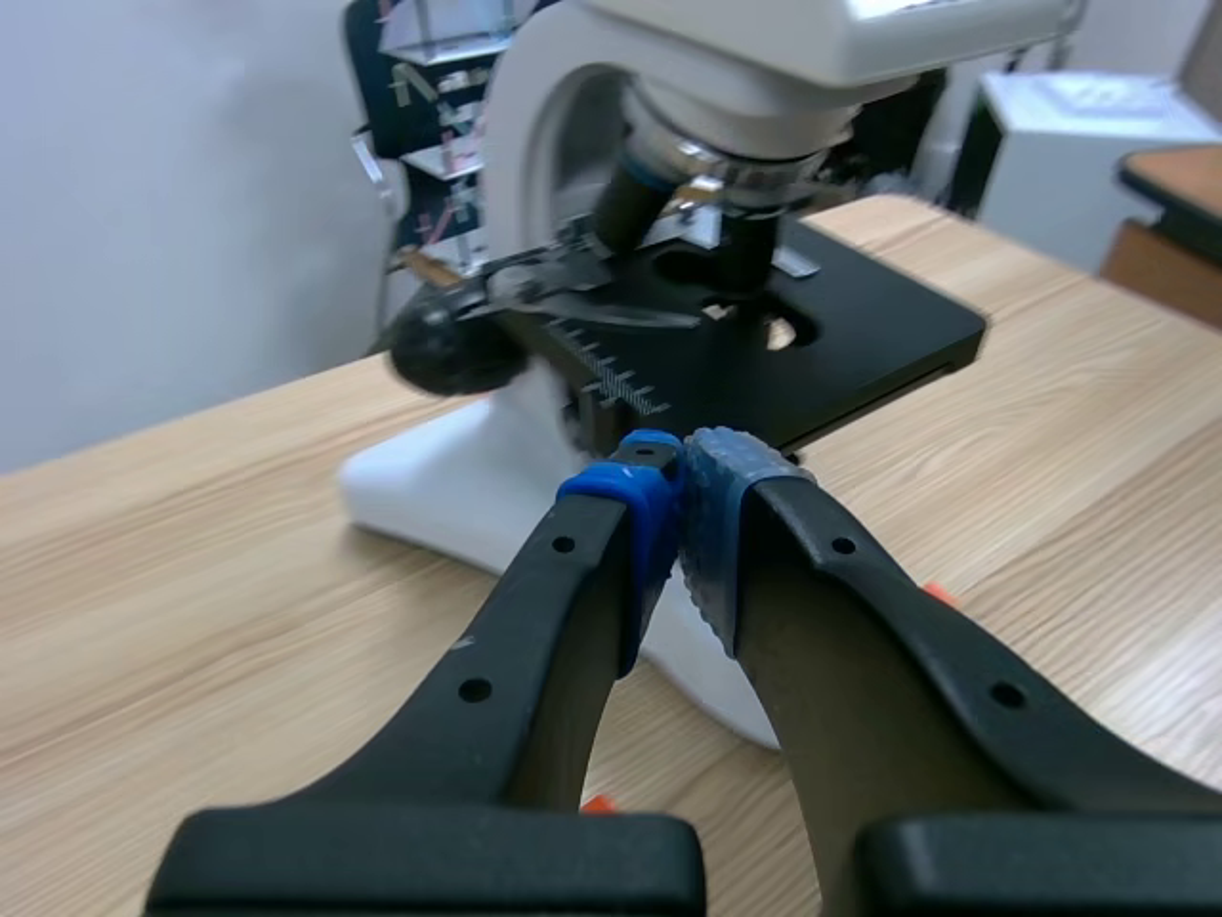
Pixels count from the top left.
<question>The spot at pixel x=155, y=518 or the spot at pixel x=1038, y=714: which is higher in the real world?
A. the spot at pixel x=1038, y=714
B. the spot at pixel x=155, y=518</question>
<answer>A. the spot at pixel x=1038, y=714</answer>
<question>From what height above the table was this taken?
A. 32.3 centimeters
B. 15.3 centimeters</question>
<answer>A. 32.3 centimeters</answer>
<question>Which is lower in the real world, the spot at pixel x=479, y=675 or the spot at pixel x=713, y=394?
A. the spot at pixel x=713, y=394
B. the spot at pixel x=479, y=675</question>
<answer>A. the spot at pixel x=713, y=394</answer>
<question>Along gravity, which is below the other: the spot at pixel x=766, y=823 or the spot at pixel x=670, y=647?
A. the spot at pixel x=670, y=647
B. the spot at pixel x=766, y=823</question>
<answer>B. the spot at pixel x=766, y=823</answer>
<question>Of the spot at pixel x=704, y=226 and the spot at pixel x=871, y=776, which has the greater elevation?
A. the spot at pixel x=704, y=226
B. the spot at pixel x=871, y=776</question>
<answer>B. the spot at pixel x=871, y=776</answer>
